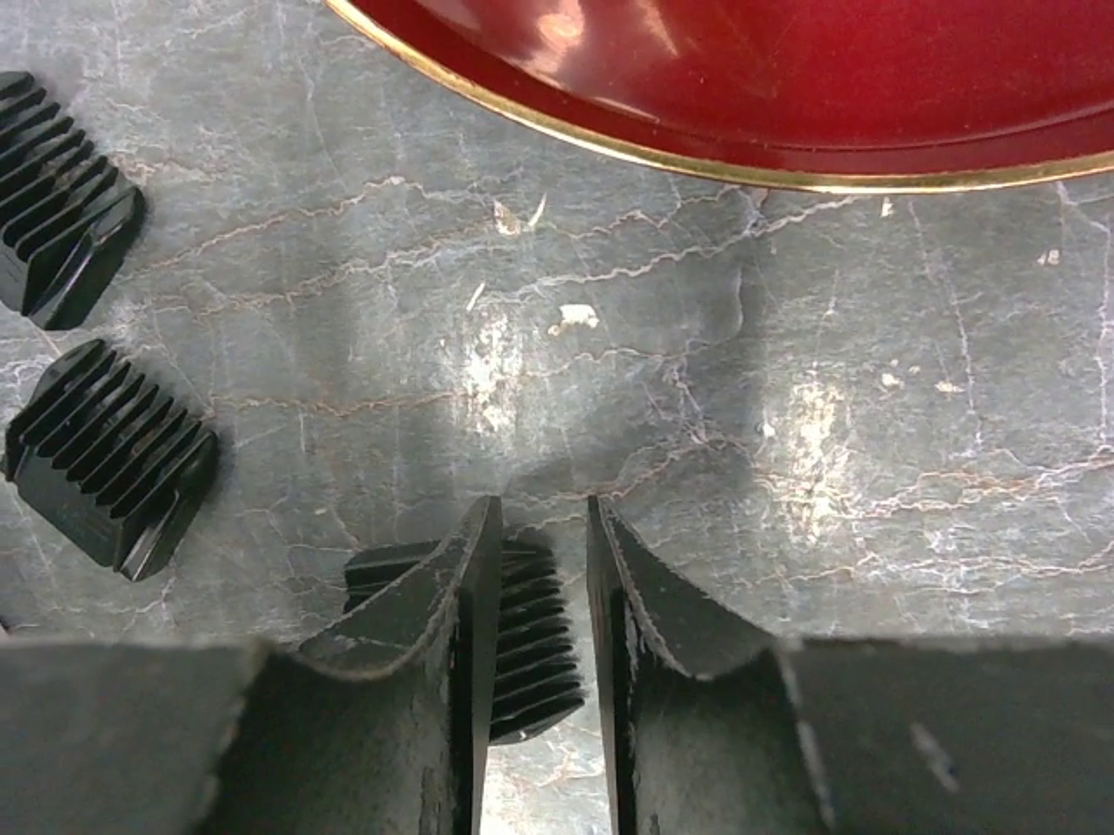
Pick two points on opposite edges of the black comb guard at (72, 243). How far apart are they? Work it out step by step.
Physical size ~ 5.0 cm
Edge pixels: (72, 119), (72, 327)
Apparent size = 327 - 119 = 208 px
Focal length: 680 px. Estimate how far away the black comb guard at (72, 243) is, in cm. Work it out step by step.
Distance from the camera = focal length * physical size / apparent size = 680 * 5.0 / 208 = 16.3 cm
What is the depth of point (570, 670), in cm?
15.9
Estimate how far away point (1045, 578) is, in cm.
13.5
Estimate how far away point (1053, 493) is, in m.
0.132
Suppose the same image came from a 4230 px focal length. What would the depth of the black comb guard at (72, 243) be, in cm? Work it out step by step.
Distance from the camera = focal length * physical size / apparent size = 4230 * 5.0 / 208 = 101.7 cm
